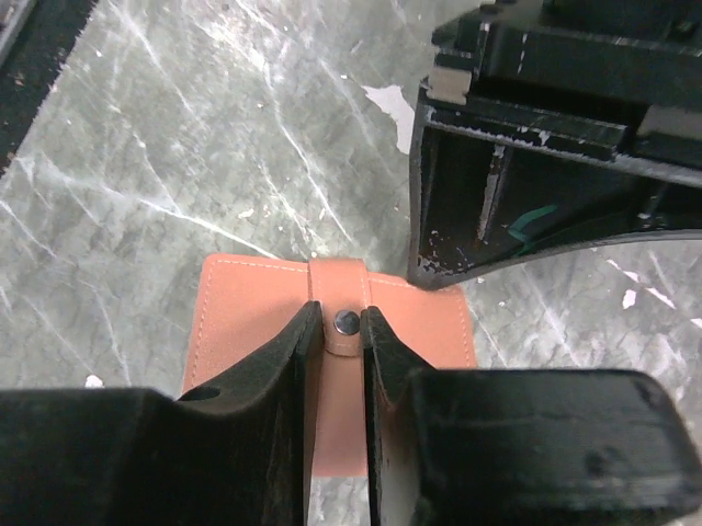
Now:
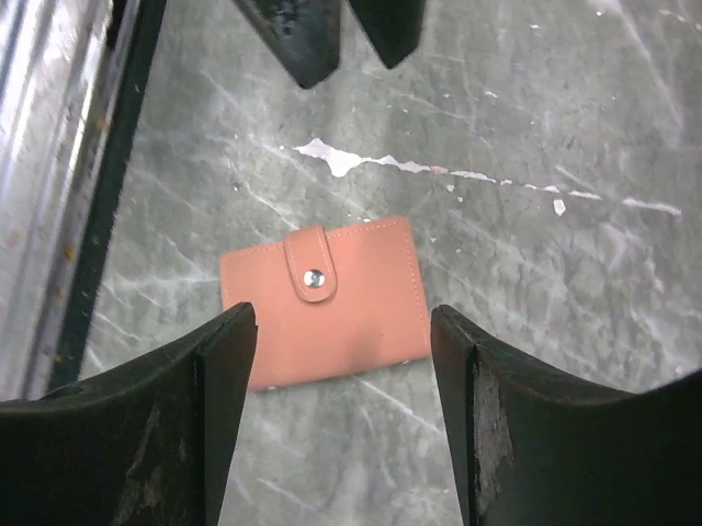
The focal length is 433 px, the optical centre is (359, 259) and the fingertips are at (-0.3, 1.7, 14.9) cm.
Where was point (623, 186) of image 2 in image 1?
[701, 304]
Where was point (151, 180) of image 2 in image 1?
[136, 35]
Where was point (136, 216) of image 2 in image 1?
[96, 80]
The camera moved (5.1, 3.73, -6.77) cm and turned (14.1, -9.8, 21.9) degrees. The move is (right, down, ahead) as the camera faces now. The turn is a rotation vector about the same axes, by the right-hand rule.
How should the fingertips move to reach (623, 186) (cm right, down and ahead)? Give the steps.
Same point in image 1: (701, 304)
Lens distortion: small
Corrected for the turn = (701, 304) rotated by (-14.1, 9.8, -21.9) degrees = (861, 255)
Parallax in x = 861 - 623 = 238 px
Pixels from centre = 861 - 359 = 502 px
Depth = (focal length * move right - pixels from centre * move ahead) / parallax = (433 * 5.1 - 502 * (-6.77)) / 238 = (2208.3 - (-3398.54)) / 238 = 5606.84 / 238 = 23.6 cm
Right of the camera: about 14.6 cm
Down from the camera: about -4.0 cm
Offset = (right, down, depth) - fingertips = (14.6, -4.0, 23.6) - (-0.3, 1.7, 14.9) = (14.9, -5.7, 8.7) cm
Between the fingers? no
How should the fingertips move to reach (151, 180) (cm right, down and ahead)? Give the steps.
Same point in image 1: (136, 35)
Lens distortion: small
Corrected for the turn = (136, 35) rotated by (-14.1, 9.8, -21.9) degrees = (194, 236)
Parallax in y = 236 - 180 = 56 px
Pixels from centre = 236 - 259 = -23 px
Depth = (focal length * move down - pixels from centre * move ahead) / parallax = (433 * 3.73 - (-23) * (-6.77)) / 56 = (1615.09 - 155.71) / 56 = 1459.38 / 56 = 26.1 cm
Right of the camera = (x - centre x) * depth / focal length = (151 - 359) * 26.1 / 433 = -12.5 cm
Down from the camera = (y - centre y) * depth / focal length = (180 - 259) * 26.1 / 433 = -4.8 cm
Offset = (right, down, depth) - fingertips = (-12.5, -4.8, 26.1) - (-0.3, 1.7, 14.9) = (-12.2, -6.5, 11.2) cm
Between the fingers? no
